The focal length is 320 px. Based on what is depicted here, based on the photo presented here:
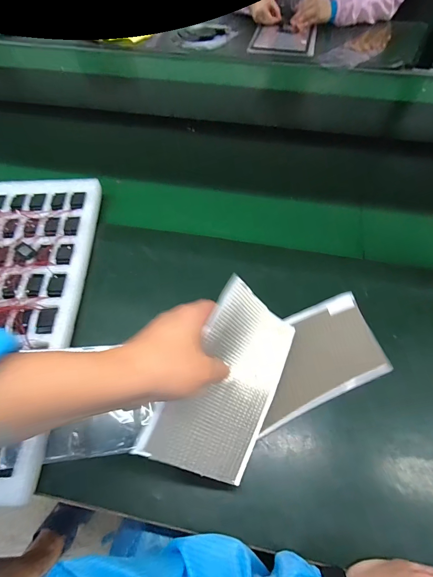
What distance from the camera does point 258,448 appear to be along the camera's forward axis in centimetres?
37.5

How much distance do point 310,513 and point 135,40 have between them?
1200 mm

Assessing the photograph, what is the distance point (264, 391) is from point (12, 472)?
28.5cm

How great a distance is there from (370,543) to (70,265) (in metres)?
0.511

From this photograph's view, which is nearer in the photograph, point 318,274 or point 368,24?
point 318,274

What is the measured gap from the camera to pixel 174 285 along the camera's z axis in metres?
0.486

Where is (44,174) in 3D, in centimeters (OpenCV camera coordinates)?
(-38.6, -25.7, 71.7)

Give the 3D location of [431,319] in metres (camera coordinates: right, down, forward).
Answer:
(0.308, 0.044, 0.456)

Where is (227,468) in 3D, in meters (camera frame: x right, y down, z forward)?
(0.011, 0.176, 0.312)

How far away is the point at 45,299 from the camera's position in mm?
459

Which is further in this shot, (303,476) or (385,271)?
(385,271)

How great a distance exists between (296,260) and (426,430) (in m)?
0.266

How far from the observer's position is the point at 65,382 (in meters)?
0.214

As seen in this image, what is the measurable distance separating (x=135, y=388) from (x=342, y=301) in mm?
311

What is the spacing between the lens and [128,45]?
3.090ft

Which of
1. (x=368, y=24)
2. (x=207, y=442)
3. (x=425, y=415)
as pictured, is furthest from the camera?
(x=368, y=24)

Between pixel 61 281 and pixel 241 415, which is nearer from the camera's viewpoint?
pixel 241 415

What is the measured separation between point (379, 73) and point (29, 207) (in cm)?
91.1

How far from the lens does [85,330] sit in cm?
45.2

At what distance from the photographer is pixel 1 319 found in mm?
441

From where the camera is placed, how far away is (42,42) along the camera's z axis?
0.986 meters

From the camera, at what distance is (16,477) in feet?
1.125

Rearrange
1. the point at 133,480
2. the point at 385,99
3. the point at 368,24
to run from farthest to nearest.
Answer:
the point at 368,24 > the point at 385,99 > the point at 133,480
